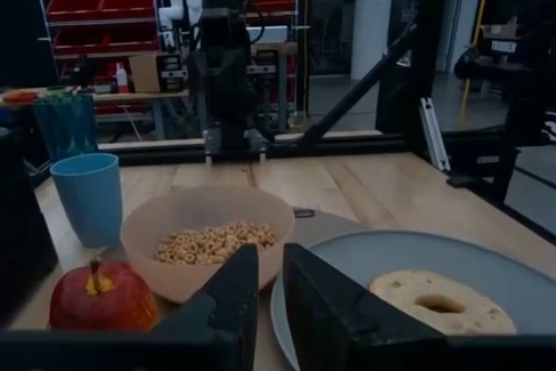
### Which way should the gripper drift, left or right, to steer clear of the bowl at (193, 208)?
Right

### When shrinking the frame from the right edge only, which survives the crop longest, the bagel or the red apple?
The red apple

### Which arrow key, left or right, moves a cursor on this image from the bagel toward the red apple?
Left

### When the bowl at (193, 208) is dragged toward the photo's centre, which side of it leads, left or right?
Right

